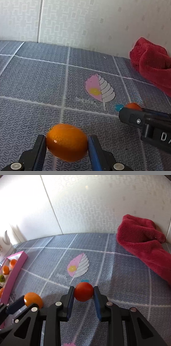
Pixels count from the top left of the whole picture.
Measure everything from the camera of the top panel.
Measured across, the oval kumquat near (67, 142) comes to 3.7 centimeters.
The grey patterned tablecloth near (25, 102) sits 17.7 centimeters from the camera.
